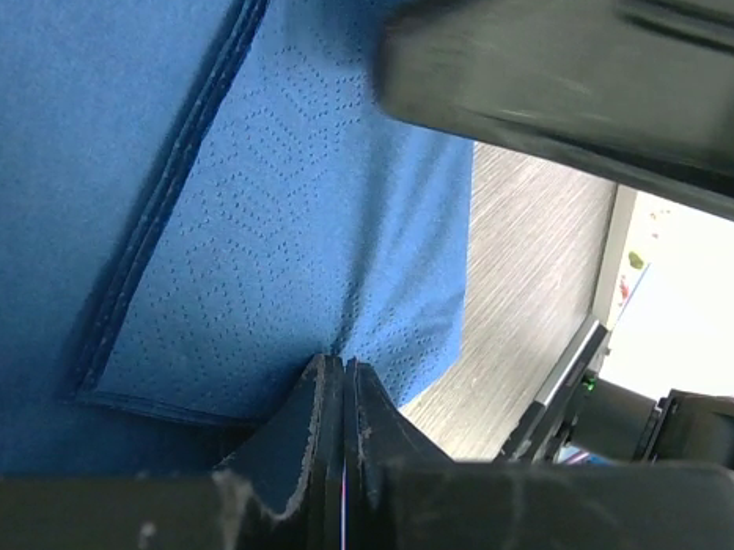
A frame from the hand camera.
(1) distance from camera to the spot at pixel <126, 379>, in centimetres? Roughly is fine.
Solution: 10
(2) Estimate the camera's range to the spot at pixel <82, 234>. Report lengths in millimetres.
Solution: 86
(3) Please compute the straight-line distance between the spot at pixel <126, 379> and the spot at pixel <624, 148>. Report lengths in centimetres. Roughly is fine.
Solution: 9
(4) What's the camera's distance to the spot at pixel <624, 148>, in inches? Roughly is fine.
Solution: 4
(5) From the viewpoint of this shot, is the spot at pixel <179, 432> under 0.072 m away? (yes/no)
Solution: no
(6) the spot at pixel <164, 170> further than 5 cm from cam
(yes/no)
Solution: yes
